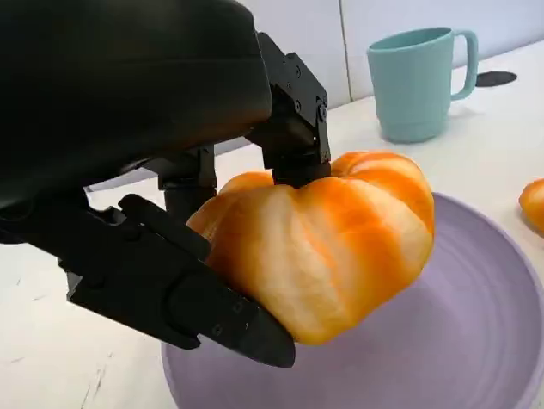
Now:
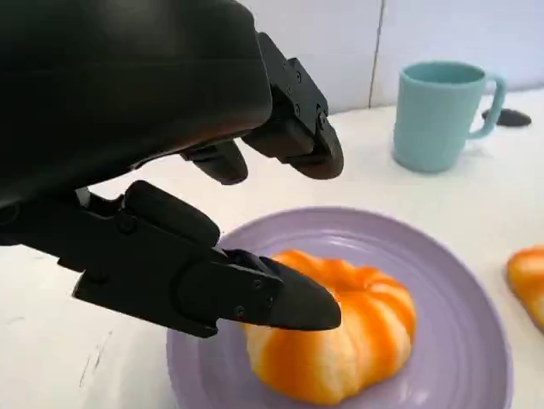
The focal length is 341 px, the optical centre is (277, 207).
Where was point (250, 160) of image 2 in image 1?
[240, 169]
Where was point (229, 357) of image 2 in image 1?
[235, 353]
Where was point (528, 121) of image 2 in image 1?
[513, 77]
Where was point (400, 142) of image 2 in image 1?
[383, 117]
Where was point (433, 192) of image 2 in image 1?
[429, 157]
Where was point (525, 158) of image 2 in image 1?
[518, 108]
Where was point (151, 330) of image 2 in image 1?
[153, 343]
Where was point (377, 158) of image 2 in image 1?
[366, 141]
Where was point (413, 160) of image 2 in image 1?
[402, 132]
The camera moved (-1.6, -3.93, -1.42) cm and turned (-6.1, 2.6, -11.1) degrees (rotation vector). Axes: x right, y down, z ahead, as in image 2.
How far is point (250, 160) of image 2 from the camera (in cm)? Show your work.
Same point in image 1: (240, 169)
Lens distortion: small
Without the rotation = (240, 169) rotated by (6.1, -2.6, 11.1) degrees = (235, 123)
Disparity in y = 123 - 160 = -37 px
Pixels from centre = 123 - 207 = -84 px
Depth = (focal length * move down - pixels from centre * move ahead) / disparity = (341 * (-3.93) - (-84) * (-1.42)) / (-37) = (-1340.13 - 119.28) / (-37) = -1459.41 / (-37) = 39.4 cm
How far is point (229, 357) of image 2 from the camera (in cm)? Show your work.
Same point in image 1: (235, 353)
Lens distortion: small
Without the rotation = (235, 353) rotated by (6.1, -2.6, 11.1) degrees = (198, 301)
Disparity in y = 301 - 357 = -56 px
Pixels from centre = 301 - 207 = 94 px
Depth = (focal length * move down - pixels from centre * move ahead) / disparity = (341 * (-3.93) - 94 * (-1.42)) / (-56) = (-1340.13 - (-133.48)) / (-56) = -1206.65 / (-56) = 21.5 cm
